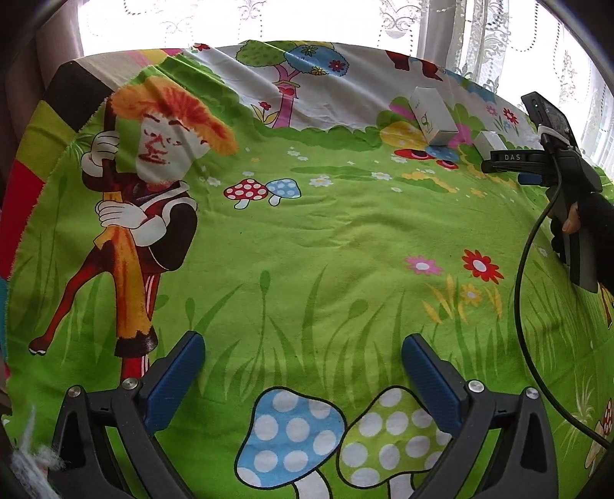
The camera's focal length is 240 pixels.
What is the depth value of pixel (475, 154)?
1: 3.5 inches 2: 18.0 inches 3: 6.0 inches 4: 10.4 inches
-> 4: 10.4 inches
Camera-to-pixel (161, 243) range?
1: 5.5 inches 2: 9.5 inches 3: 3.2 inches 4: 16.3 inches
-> 1: 5.5 inches
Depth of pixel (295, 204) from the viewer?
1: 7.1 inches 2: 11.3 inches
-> 1: 7.1 inches
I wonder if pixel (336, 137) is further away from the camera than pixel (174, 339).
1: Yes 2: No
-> 1: Yes
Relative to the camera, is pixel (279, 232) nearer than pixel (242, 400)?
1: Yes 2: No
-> 2: No
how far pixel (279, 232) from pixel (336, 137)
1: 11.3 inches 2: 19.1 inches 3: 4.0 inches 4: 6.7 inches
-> 4: 6.7 inches
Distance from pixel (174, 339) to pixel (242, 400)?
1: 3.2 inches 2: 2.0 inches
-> 2: 2.0 inches
